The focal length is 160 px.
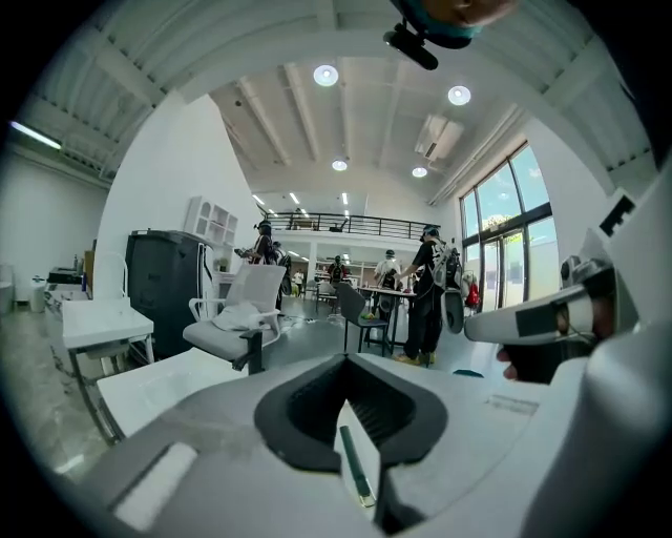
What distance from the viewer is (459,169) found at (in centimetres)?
351.6

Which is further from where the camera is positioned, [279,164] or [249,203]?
[279,164]

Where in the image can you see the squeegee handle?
(355, 472)

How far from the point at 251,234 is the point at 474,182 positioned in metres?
6.362

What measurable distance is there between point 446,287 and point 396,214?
5.214 metres

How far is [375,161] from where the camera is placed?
210.20 inches

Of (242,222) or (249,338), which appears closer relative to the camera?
(249,338)

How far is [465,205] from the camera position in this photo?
13.985 ft

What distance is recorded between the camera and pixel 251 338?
36.1cm

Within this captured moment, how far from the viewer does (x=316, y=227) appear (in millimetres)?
6114

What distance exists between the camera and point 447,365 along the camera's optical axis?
1.421 meters

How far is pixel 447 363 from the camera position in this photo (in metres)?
1.462

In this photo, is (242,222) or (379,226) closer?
(242,222)

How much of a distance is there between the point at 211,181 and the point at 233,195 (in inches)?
24.39

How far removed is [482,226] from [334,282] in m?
4.539

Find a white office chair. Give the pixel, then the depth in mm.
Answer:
[236,314], 890 mm

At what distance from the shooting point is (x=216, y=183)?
215.2cm

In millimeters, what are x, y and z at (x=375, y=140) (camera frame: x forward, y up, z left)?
(4335, 4465, -1182)

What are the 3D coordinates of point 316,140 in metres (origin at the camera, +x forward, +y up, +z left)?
(4.663, 4.762, 0.846)
